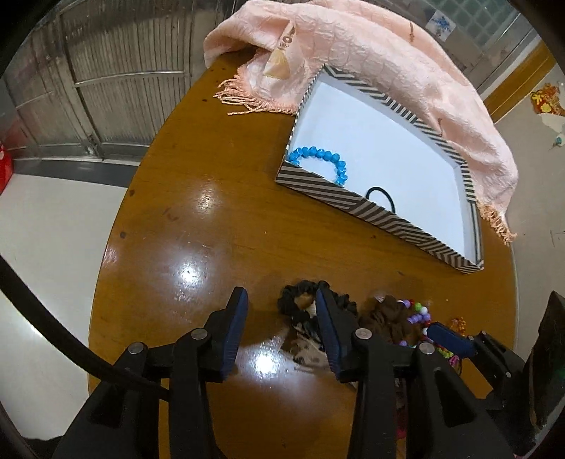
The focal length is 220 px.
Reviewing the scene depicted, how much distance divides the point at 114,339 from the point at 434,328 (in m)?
0.285

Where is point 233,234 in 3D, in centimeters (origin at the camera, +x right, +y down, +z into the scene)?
(-4.2, -0.2, 18.1)

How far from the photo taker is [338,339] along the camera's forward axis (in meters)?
0.077

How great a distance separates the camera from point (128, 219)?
15.9 cm

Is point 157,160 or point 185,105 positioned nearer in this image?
point 157,160

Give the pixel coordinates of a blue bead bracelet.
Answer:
[319, 159]

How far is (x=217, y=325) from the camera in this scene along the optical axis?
84mm

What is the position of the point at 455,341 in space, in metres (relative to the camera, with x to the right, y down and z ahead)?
(0.157, 0.095, 0.134)

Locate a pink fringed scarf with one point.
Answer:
(353,49)

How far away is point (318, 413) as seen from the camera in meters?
0.147

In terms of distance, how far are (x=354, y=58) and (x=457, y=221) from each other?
31.0 cm

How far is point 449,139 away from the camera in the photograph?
1.056 feet

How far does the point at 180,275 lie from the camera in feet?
0.521

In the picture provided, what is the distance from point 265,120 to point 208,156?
86 millimetres

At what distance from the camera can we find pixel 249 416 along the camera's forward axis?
134mm

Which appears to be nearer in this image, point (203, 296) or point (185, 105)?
point (203, 296)

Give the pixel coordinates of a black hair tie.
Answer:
[381, 194]

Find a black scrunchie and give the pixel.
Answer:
(300, 300)

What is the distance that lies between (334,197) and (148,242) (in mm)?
172

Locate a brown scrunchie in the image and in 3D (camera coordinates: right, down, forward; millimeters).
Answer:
(388, 317), at (93, 71, 165)

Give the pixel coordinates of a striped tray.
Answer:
(337, 199)

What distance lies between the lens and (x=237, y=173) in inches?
7.87

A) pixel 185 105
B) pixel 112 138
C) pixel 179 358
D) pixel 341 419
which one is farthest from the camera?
pixel 112 138
